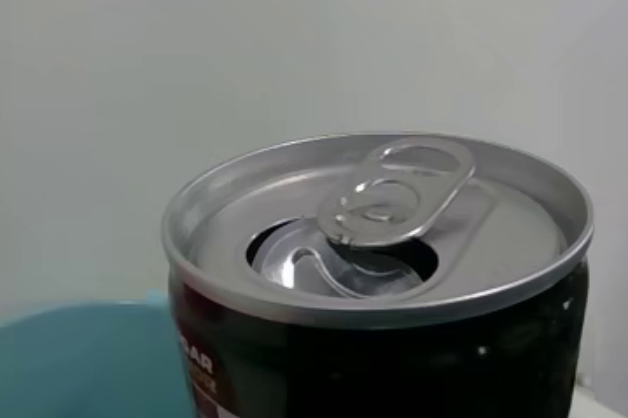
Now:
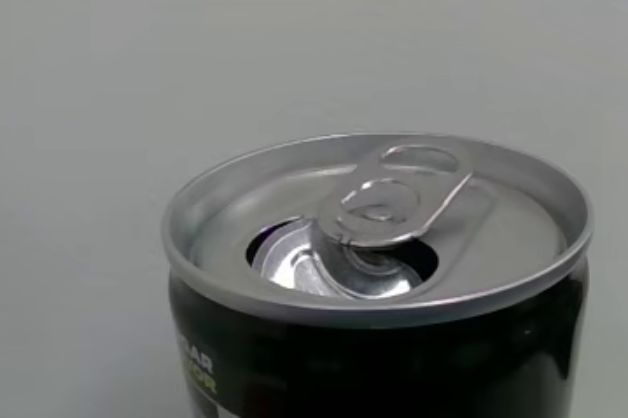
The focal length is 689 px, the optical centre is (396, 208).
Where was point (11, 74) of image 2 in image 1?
out of view
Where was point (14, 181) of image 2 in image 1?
out of view
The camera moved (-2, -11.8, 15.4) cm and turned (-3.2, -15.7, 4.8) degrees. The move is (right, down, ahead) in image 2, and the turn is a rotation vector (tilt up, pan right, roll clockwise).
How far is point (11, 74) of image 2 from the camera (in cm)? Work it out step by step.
In image 1: out of view, so can't triangulate
Estimated depth ≈ 22.7 cm
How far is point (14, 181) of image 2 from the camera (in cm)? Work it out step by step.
In image 1: out of view, so can't triangulate
Estimated depth ≈ 23.5 cm
